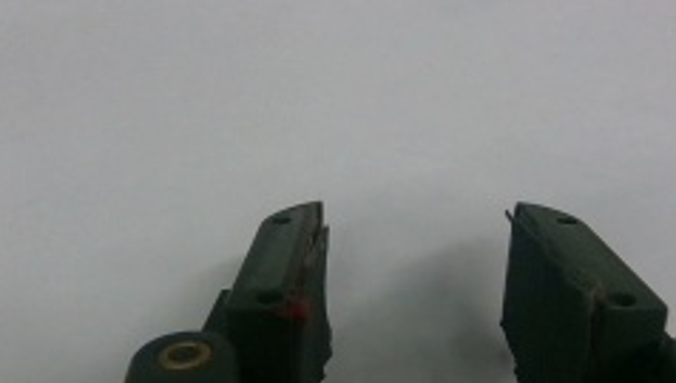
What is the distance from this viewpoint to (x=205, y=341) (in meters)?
0.071

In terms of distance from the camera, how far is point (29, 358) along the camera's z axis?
0.388 ft

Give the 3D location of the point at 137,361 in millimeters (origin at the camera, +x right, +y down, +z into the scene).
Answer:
(-22, 19, 67)

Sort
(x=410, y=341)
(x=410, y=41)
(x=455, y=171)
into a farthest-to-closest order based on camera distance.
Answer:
(x=410, y=41), (x=455, y=171), (x=410, y=341)

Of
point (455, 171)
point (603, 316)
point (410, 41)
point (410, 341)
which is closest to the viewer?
point (603, 316)

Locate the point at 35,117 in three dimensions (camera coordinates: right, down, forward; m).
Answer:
(-0.073, -0.018, 0.154)

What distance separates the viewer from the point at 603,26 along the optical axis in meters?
0.164

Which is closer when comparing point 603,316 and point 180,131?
point 603,316

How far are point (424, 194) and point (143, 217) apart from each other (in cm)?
6.2

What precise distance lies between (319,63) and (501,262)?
0.229ft

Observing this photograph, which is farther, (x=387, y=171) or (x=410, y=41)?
(x=410, y=41)

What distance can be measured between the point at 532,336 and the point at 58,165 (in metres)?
0.112

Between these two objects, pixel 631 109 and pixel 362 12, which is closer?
pixel 631 109

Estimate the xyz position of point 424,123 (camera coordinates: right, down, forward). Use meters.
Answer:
(0.021, -0.016, 0.148)

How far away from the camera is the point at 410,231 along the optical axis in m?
0.132

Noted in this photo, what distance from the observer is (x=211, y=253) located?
13.0 centimetres

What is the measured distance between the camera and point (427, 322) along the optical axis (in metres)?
0.120

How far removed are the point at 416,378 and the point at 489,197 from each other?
1.76 inches

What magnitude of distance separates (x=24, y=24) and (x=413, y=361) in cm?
13.8

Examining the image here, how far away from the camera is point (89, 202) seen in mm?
139

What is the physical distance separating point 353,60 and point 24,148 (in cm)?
8.2

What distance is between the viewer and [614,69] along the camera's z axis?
0.156 metres

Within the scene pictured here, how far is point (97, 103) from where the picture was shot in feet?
0.510
